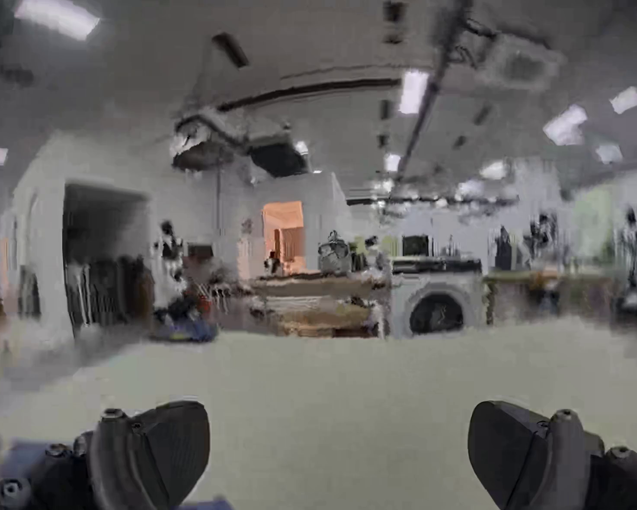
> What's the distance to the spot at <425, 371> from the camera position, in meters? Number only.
0.59
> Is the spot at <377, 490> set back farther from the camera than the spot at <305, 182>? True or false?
false
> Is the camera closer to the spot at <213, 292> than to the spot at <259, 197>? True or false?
true
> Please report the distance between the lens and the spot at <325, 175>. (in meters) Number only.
6.55
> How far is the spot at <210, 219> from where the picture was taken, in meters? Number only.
6.18
